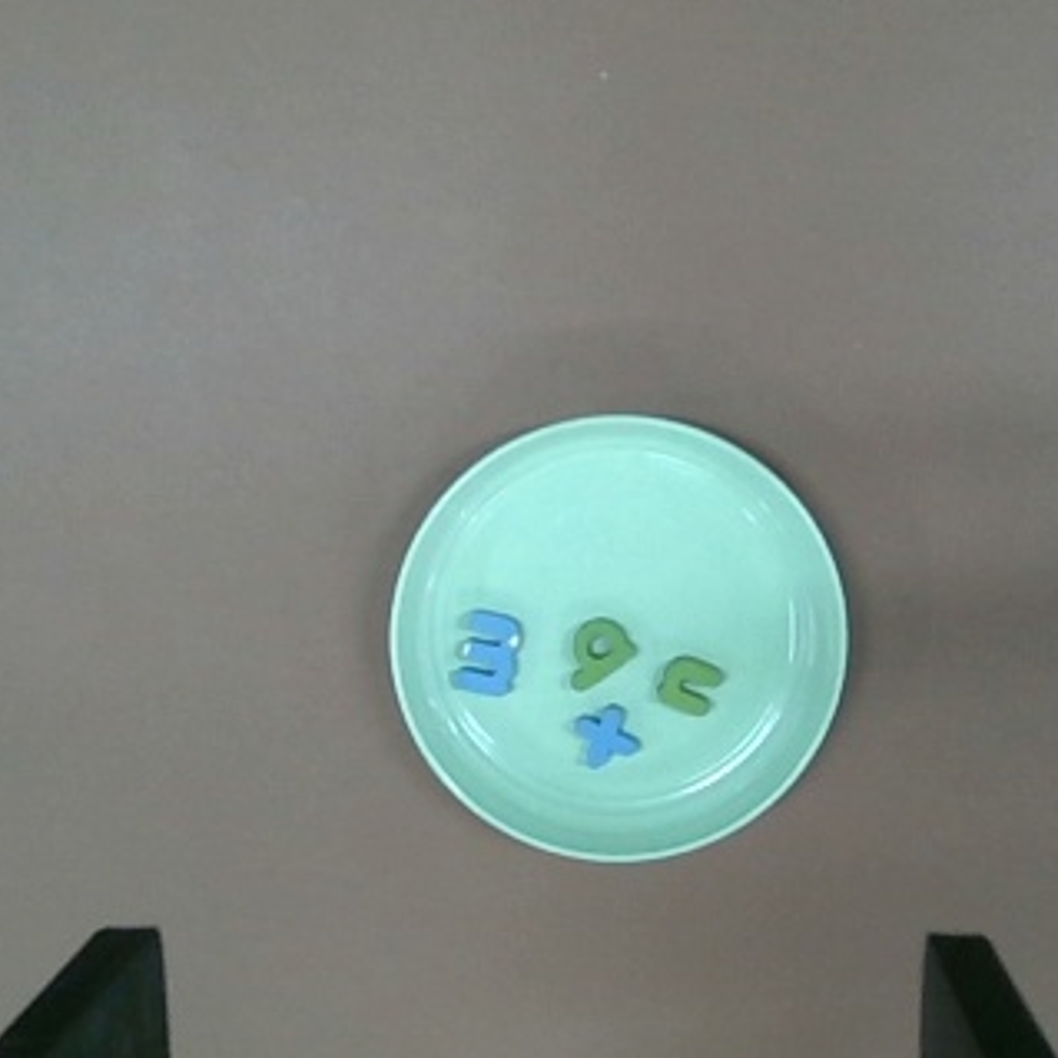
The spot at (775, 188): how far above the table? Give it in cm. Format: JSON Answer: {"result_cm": 0.0}
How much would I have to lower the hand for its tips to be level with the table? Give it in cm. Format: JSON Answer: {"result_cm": 42.2}
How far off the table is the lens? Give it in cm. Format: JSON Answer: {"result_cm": 57.6}
